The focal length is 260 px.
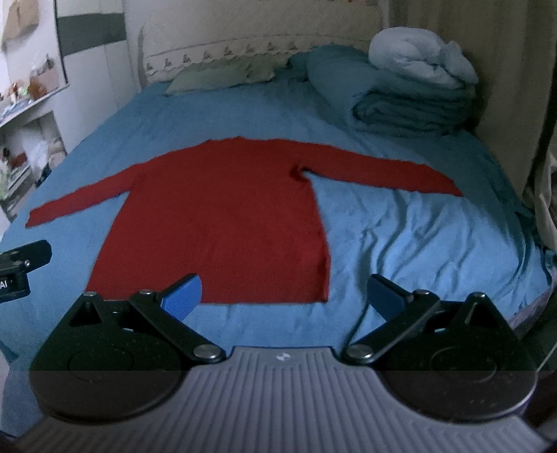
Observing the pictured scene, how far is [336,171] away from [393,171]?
0.162 metres

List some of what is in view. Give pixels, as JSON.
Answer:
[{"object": "curtain", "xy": [515, 69]}]

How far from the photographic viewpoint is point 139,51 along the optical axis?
1.391 metres

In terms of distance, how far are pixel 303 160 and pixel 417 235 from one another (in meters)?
0.349

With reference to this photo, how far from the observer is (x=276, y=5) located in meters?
1.376

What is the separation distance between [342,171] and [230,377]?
25.06 inches

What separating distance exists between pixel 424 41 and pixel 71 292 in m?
1.224

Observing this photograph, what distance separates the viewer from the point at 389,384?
0.153ft

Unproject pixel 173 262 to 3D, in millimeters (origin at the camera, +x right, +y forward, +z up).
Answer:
(-175, 390, -59)

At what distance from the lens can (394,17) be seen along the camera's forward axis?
3.708ft

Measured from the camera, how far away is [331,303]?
13.99 inches

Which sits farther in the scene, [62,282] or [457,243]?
[457,243]

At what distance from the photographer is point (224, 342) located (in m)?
0.307

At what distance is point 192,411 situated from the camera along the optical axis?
4.0cm

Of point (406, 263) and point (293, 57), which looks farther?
point (293, 57)

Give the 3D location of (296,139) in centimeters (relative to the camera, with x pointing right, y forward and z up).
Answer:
(4.4, 81.9, 28.0)

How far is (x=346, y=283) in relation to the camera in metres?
0.383

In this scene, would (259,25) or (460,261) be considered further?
(259,25)
